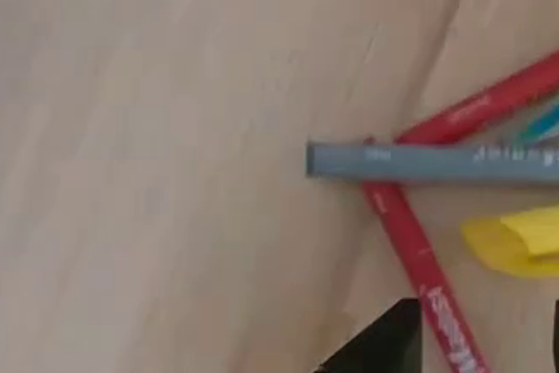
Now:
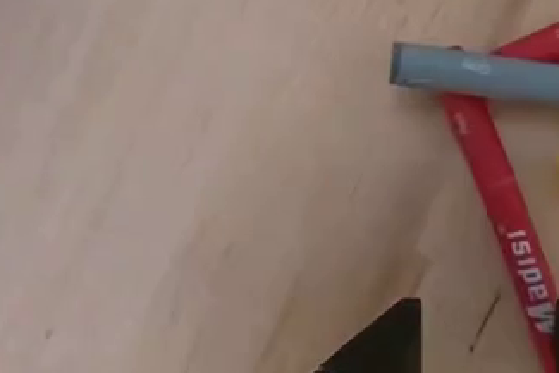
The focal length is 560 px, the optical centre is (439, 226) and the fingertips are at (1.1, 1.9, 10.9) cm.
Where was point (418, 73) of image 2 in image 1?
[331, 164]
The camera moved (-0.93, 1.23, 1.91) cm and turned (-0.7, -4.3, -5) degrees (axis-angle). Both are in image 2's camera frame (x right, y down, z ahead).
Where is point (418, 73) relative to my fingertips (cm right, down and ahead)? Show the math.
Match in image 1: (331, 164)
Lens distortion: small
Corrected for the turn = (331, 164) rotated by (0.7, 4.3, 5) degrees = (380, 151)
Disparity in y = 151 - 73 = 78 px
Pixels from centre = 151 - 226 = -75 px
Depth = (focal length × move down - pixels from centre × move ahead) / disparity = (560 × 1.23 - (-75) × 1.91) / 78 = (688.8 - (-143.25)) / 78 = 832.05 / 78 = 10.7 cm
Right of the camera = (x - centre x) × depth / focal length = (418 - 439) × 10.7 / 560 = -0.4 cm
Down from the camera = (y - centre y) × depth / focal length = (73 - 226) × 10.7 / 560 = -2.9 cm
Offset = (right, down, depth) - fingertips = (-0.4, -2.9, 10.7) - (1.1, 1.9, 10.9) = (-1.5, -4.8, -0.2) cm
Between the fingers? no
